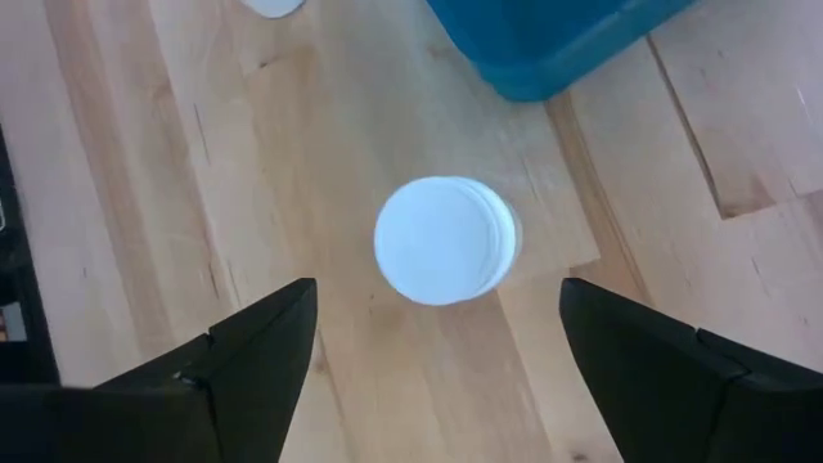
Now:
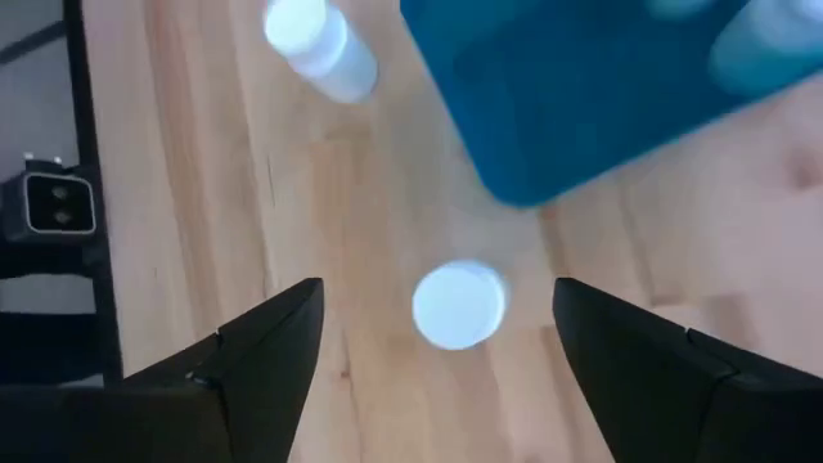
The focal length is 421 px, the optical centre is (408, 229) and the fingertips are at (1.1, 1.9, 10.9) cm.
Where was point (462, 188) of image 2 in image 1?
[444, 94]
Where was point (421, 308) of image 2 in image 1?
[384, 249]
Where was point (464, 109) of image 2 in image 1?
out of view
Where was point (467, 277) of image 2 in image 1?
[450, 195]
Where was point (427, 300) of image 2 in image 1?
[390, 234]
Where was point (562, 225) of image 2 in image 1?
[582, 122]
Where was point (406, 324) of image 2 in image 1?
[384, 286]
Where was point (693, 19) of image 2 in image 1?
out of view
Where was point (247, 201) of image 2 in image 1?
[178, 165]
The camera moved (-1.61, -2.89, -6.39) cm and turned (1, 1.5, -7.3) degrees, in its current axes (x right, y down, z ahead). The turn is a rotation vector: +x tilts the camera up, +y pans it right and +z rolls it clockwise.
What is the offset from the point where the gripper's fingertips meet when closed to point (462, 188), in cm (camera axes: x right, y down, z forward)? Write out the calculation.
Same point in image 1: (444, 94)
Lens distortion: small
Without the rotation = (444, 94) rotated by (-1, -1.5, 7.3) degrees = (449, 107)
Disparity in y = 107 − 188 = -81 px
Pixels from centre = 107 − 229 = -122 px
Depth = (focal length × move down − pixels from centre × move ahead) ÷ disparity = (421 × (-2.89) − (-122) × (-6.39)) ÷ (-81) = (-1216.69 − 779.58) ÷ (-81) = -1996.27 ÷ (-81) = 24.6 cm
Right of the camera = (x − centre x) × depth ÷ focal length = (462 − 408) × 24.6 ÷ 421 = 3.2 cm
Down from the camera = (y − centre y) × depth ÷ focal length = (188 − 229) × 24.6 ÷ 421 = -2.4 cm
From the fingertips = (right, down, depth) − fingertips = (3.2, -2.4, 24.6) − (1.1, 1.9, 10.9) = (2.1, -4.3, 13.7) cm
Between the fingers? no
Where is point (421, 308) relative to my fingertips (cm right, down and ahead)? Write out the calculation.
Same point in image 1: (384, 249)
Lens distortion: small
Without the rotation = (384, 249) rotated by (-1, -1.5, 7.3) degrees = (370, 252)
Disparity in y = 252 − 308 = -56 px
Pixels from centre = 252 − 229 = 23 px
Depth = (focal length × move down − pixels from centre × move ahead) ÷ disparity = (421 × (-2.89) − 23 × (-6.39)) ÷ (-56) = (-1216.69 − (-146.97)) ÷ (-56) = -1069.72 ÷ (-56) = 19.1 cm
Right of the camera = (x − centre x) × depth ÷ focal length = (421 − 408) × 19.1 ÷ 421 = 0.6 cm
Down from the camera = (y − centre y) × depth ÷ focal length = (308 − 229) × 19.1 ÷ 421 = 3.6 cm
From the fingertips = (right, down, depth) − fingertips = (0.6, 3.6, 19.1) − (1.1, 1.9, 10.9) = (-0.5, 1.7, 8.2) cm
Between the fingers? no
